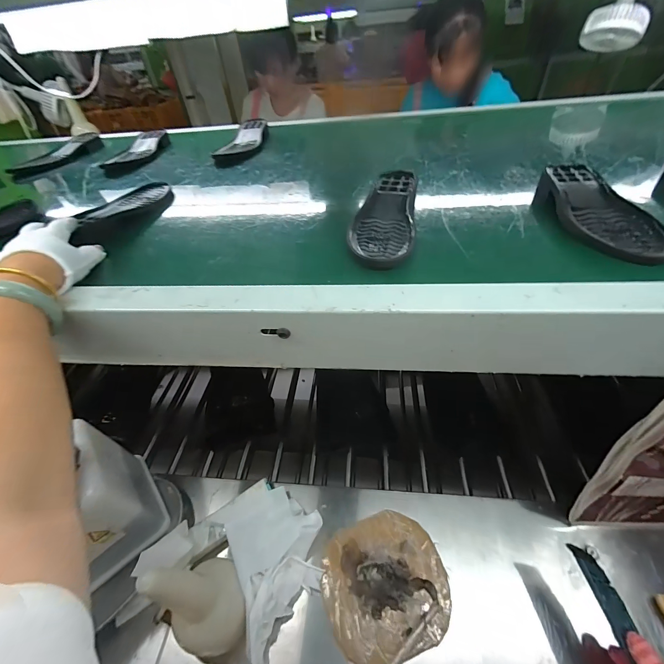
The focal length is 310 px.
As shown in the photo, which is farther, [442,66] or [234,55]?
[234,55]

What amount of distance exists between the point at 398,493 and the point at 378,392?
0.569ft

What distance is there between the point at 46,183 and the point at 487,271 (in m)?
1.622

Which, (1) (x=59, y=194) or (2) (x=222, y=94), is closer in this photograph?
(1) (x=59, y=194)

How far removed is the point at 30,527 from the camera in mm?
183

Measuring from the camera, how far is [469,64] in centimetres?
103.4

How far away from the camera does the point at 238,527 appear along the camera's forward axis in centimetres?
43.2

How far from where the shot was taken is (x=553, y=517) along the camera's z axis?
0.449 m

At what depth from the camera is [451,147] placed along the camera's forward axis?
0.607 metres

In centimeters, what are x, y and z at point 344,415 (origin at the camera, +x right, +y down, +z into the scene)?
(2.3, 15.7, 58.9)

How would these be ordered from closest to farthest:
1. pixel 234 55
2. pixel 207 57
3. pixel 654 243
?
pixel 654 243, pixel 207 57, pixel 234 55

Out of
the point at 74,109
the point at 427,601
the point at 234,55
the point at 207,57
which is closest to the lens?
the point at 427,601

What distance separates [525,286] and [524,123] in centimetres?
119.9

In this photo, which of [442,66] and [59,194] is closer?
[442,66]

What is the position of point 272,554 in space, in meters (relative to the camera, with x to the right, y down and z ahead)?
(-0.078, 0.291, 0.409)

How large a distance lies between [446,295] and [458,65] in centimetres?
115.4

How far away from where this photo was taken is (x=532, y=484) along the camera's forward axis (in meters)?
0.509

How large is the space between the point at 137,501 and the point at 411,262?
1.485 feet

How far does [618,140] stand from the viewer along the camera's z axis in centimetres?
103.3

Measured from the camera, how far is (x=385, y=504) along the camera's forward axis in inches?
18.49

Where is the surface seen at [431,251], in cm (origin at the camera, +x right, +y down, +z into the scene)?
(11.1, -9.0, 34.9)

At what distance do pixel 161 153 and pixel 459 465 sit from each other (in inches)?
37.73

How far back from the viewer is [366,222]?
15.36 inches
